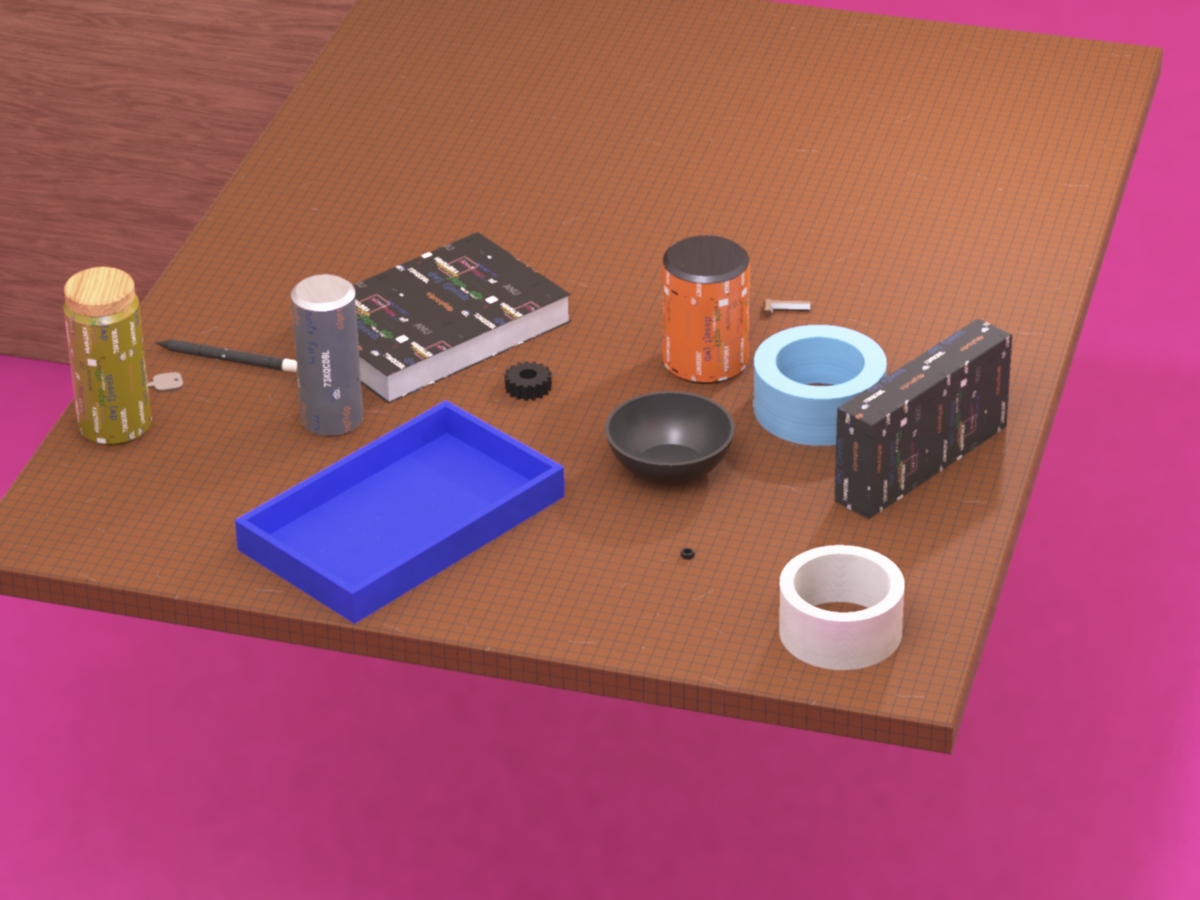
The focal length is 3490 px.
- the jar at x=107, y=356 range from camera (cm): 289
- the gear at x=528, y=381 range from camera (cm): 299
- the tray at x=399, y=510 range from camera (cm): 286
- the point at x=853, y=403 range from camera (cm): 282
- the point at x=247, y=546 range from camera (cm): 281
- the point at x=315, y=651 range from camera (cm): 374
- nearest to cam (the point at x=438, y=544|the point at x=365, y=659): point at x=438, y=544
